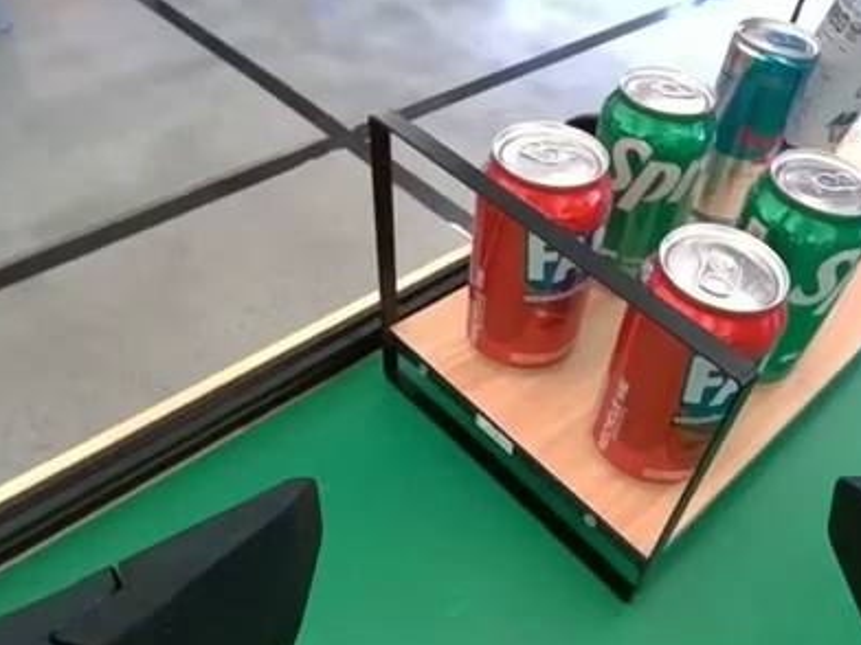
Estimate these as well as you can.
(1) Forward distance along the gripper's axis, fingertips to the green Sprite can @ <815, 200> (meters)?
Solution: Roughly 0.255m ahead of the tips.
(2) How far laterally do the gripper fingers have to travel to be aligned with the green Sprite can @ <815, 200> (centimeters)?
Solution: Roughly 13.5cm to the right.
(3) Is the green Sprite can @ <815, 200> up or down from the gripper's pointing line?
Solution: Shift up.
